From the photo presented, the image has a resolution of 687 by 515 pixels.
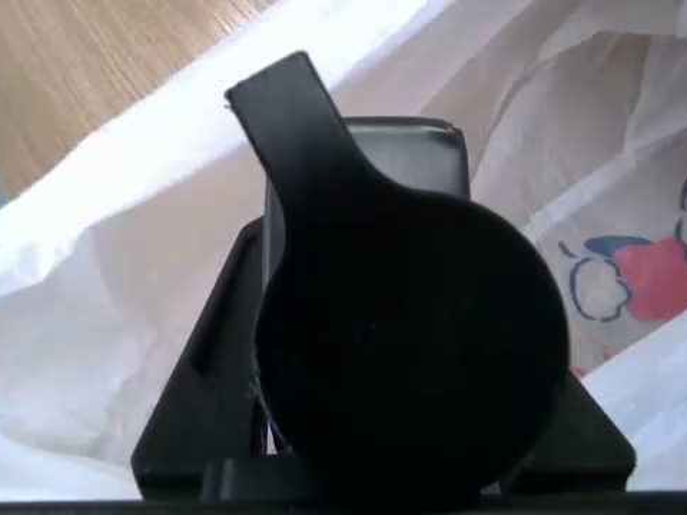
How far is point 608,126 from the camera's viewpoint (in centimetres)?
19.7

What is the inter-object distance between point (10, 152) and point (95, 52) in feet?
0.26

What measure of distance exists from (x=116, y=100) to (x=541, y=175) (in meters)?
0.23

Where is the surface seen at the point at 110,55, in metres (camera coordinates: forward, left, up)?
(0.273, 0.142, 0.124)

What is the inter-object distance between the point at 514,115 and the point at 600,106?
33mm

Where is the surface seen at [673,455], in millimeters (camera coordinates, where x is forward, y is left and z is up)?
(153, -101, -61)

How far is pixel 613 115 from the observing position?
19.7 cm

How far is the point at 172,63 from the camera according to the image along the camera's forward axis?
0.26 m

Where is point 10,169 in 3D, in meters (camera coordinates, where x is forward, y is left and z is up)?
(0.260, 0.197, 0.052)

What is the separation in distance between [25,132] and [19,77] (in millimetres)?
45

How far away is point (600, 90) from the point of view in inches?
7.79

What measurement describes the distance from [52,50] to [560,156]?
0.992 feet

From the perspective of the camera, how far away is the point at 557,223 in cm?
19.5

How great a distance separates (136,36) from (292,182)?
0.28 meters

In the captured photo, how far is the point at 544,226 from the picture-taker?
0.642ft

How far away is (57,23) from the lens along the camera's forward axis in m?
0.29

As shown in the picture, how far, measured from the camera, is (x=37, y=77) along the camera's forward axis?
0.28 meters

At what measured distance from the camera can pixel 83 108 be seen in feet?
0.86
